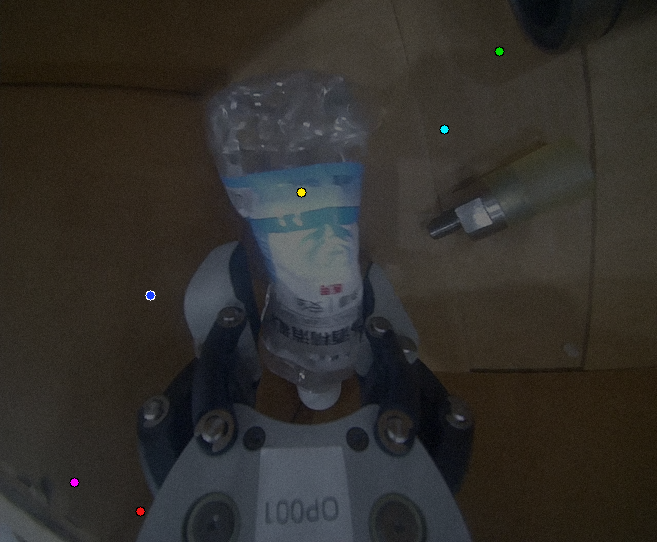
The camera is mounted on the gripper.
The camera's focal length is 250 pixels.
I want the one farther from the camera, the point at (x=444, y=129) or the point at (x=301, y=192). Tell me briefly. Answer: That's the point at (x=444, y=129).
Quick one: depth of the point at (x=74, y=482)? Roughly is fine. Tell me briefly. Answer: I'd estimate 7cm.
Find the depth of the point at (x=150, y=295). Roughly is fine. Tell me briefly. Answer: It's roughly 11cm from the lens.
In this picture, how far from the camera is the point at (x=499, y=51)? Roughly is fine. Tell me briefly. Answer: That's 9cm.
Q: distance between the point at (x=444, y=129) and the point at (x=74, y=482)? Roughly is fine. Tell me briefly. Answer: roughly 20cm
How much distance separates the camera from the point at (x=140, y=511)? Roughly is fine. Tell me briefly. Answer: 9cm or so.
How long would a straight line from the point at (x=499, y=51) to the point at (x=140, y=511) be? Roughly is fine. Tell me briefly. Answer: Estimated: 23cm.
